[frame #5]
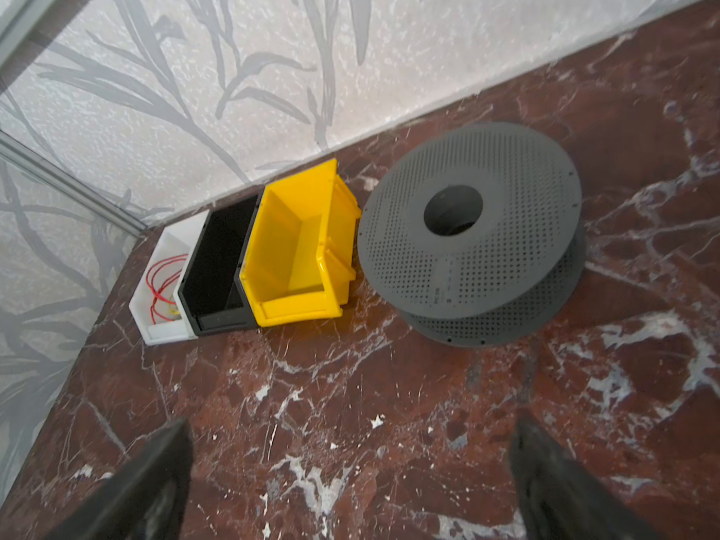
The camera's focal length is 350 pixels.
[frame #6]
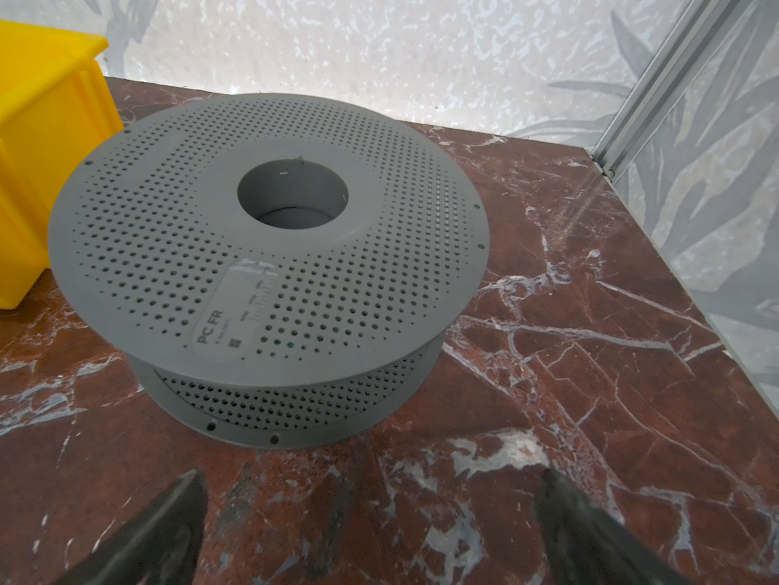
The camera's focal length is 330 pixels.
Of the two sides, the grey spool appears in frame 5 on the right.
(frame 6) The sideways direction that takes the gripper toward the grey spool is left.
